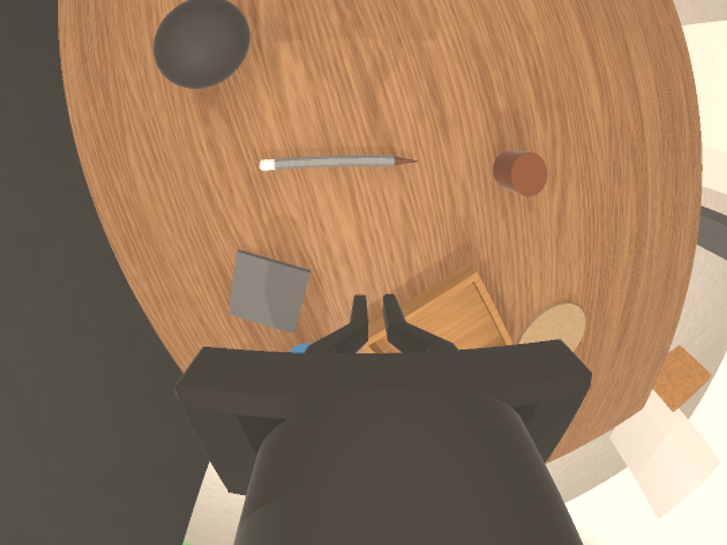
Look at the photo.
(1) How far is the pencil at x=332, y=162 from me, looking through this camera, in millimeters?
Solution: 200 mm
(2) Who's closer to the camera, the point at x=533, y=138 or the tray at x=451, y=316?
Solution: the point at x=533, y=138
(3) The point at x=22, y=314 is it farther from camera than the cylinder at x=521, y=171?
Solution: yep
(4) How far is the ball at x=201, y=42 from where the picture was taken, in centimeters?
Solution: 11.6 cm
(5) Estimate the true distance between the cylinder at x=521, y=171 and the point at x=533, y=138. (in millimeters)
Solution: 51 mm
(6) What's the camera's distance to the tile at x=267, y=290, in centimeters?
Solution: 24.2 cm
